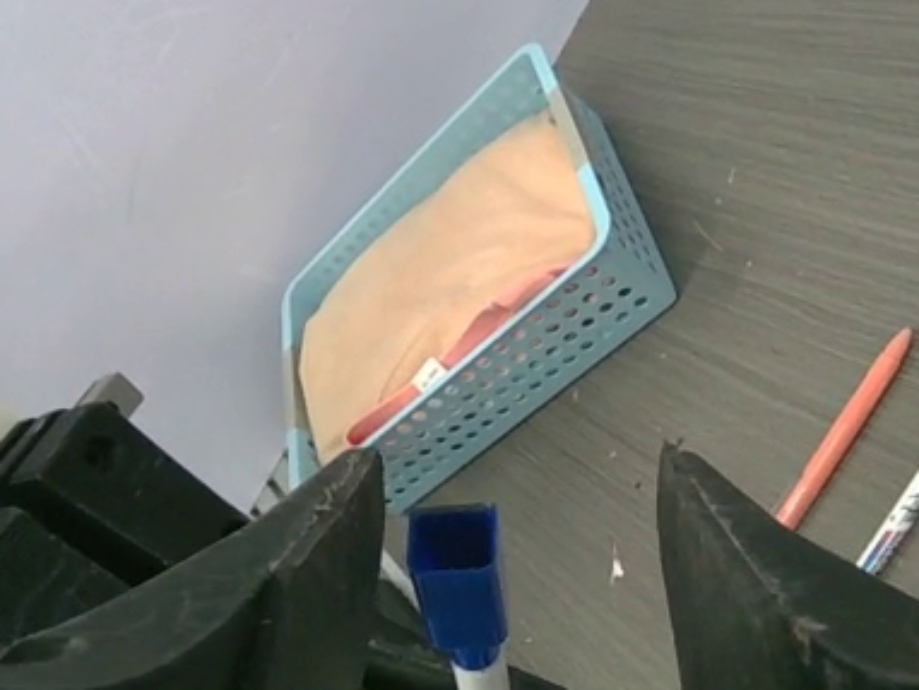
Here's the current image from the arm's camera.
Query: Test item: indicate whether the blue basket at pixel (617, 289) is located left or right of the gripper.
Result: right
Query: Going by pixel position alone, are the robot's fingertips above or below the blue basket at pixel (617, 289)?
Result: below
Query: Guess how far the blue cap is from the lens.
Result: 14.1 centimeters
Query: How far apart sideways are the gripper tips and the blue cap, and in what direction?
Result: 0.8 centimeters left
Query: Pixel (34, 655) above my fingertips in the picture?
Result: no
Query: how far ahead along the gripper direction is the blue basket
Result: 29.3 centimeters
